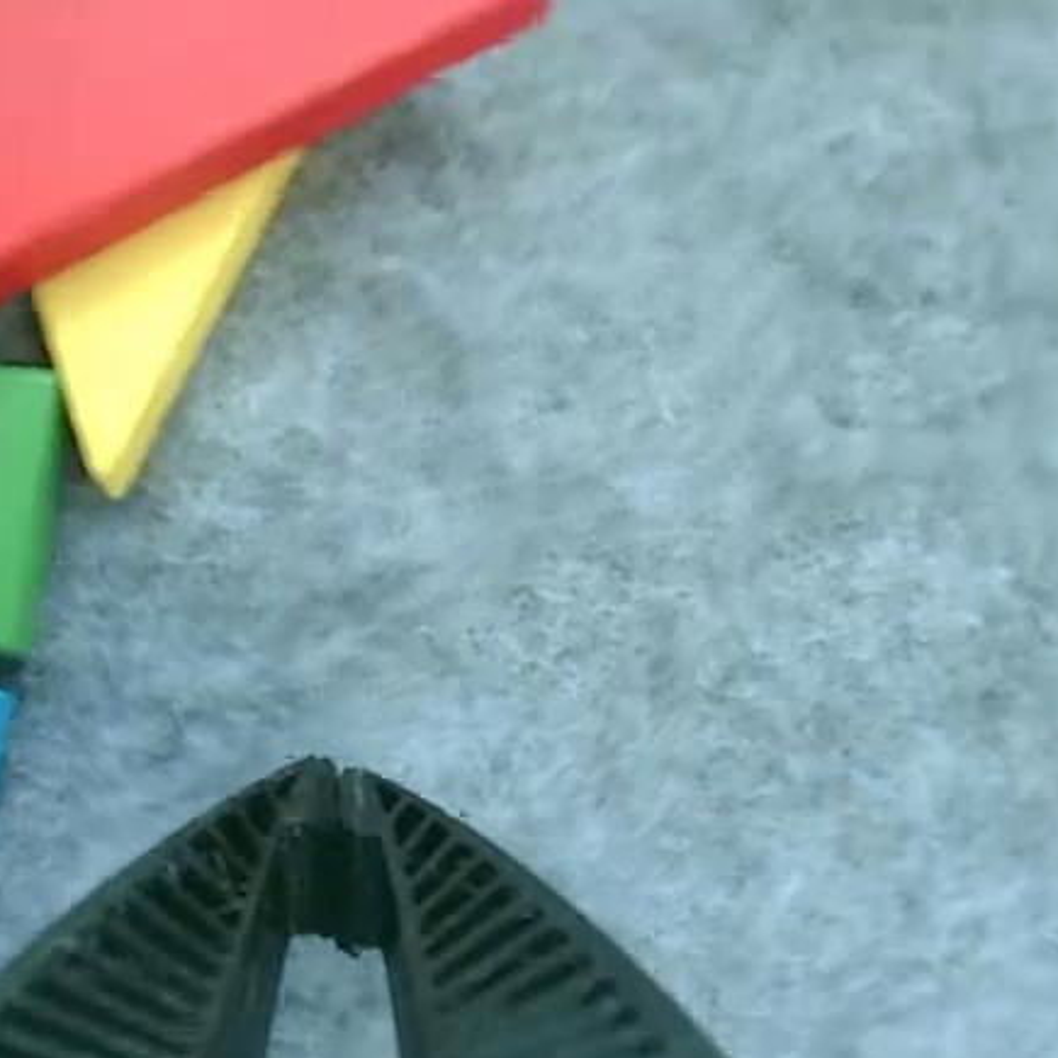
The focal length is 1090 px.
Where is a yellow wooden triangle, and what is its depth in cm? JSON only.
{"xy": [130, 314], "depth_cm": 13.3}
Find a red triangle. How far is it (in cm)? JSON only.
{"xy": [71, 120], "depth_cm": 12.9}
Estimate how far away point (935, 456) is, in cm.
14.3
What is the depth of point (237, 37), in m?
0.130
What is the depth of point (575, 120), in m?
0.148
